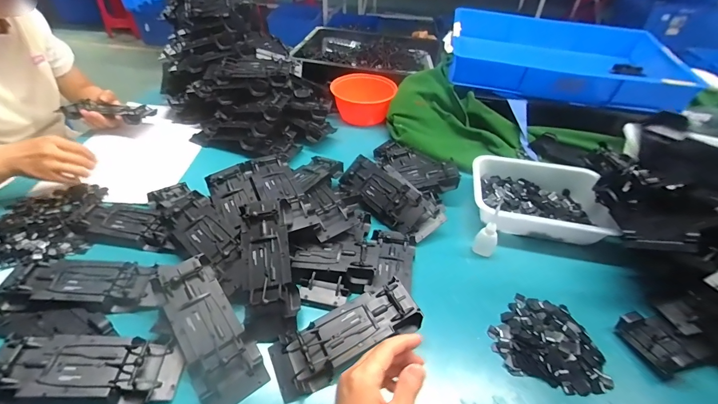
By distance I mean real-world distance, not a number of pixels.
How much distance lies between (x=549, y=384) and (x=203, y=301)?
0.449 meters

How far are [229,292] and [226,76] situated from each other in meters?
0.511

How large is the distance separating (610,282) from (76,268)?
0.808m

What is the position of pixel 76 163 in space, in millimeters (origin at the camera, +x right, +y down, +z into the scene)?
(-491, -66, 583)

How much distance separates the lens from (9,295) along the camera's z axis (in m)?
0.439

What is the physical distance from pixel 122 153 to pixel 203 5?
386 mm

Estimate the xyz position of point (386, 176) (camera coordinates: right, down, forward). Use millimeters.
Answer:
(53, -49, 629)

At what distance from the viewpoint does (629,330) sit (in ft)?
1.497

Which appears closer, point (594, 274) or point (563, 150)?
point (594, 274)

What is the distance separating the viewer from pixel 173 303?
1.408 ft

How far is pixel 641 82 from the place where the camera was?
0.754 metres

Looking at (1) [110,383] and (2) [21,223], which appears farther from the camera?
(2) [21,223]

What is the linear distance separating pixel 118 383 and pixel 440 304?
0.410 m

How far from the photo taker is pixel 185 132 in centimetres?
80.9

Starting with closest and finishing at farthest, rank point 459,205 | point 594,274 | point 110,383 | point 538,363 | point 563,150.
point 110,383
point 538,363
point 594,274
point 459,205
point 563,150

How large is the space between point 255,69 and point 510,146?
622mm

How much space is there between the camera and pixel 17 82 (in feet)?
2.436

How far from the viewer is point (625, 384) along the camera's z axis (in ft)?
1.351

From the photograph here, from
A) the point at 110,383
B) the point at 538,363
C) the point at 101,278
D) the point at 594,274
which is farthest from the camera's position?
the point at 594,274

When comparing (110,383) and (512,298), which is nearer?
(110,383)

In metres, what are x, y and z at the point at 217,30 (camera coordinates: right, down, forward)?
(-0.323, -0.394, 0.771)

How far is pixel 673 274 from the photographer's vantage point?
0.483 m

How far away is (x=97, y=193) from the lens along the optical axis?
2.096 ft
